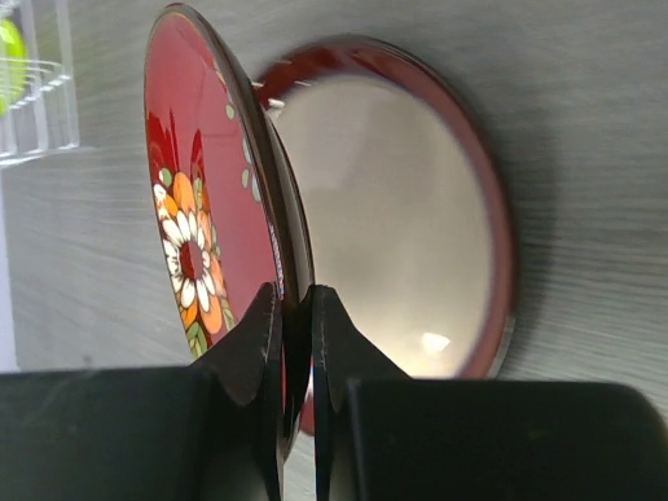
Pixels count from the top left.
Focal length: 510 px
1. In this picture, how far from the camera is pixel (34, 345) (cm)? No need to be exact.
Somewhere near 69 cm.
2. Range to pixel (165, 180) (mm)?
Its depth is about 211 mm.
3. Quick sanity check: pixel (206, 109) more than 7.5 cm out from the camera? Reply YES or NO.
YES
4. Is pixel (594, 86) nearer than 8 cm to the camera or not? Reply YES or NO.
NO
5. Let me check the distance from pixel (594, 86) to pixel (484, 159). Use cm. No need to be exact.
About 4 cm.
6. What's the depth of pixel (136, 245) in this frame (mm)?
That's 437 mm.
